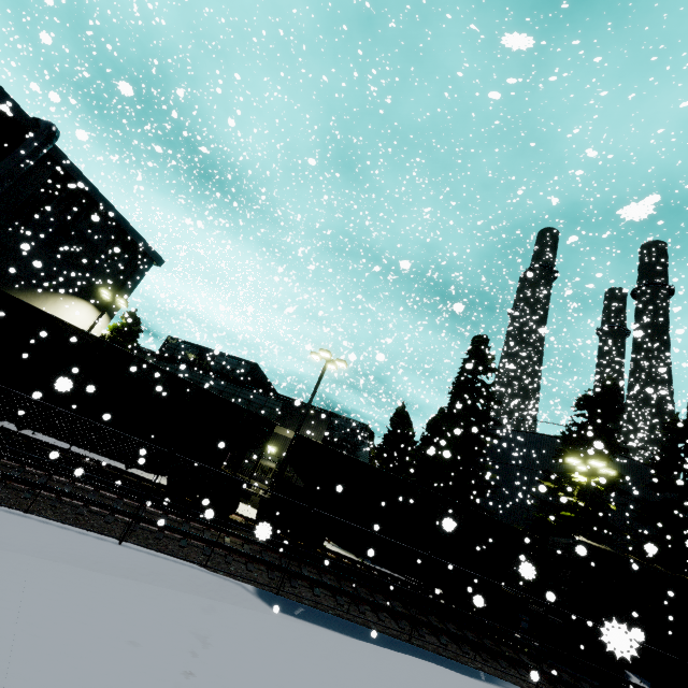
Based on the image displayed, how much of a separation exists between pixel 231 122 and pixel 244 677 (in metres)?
8.94

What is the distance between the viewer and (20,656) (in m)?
3.48

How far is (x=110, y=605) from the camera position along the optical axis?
4.99 meters

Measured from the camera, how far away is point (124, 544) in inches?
311

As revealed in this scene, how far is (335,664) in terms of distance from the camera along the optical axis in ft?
20.0

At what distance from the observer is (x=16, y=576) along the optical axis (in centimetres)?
474

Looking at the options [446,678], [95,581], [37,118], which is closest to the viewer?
[95,581]

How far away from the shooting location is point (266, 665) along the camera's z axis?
16.9 feet

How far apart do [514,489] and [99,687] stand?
30.7 meters

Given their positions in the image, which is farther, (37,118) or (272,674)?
(37,118)

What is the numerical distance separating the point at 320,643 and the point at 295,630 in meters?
0.55

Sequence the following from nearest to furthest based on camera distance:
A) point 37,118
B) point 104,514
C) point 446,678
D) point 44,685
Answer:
point 44,685, point 446,678, point 104,514, point 37,118

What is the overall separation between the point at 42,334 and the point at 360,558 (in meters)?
19.9

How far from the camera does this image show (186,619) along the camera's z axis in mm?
5496

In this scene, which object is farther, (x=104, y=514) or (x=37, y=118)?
(x=37, y=118)

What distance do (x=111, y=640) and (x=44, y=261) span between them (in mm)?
29294

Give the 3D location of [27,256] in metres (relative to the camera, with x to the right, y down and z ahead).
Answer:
(-21.84, -6.04, 23.73)

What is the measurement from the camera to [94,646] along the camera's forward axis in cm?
405

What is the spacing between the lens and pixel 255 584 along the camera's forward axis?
350 inches

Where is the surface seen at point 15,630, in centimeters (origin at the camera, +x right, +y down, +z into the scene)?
(-361, 315, 378)

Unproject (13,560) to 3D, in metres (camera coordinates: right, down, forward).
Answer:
(-4.89, 3.21, 5.09)

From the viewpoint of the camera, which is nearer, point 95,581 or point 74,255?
point 95,581

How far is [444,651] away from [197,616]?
7.96 m
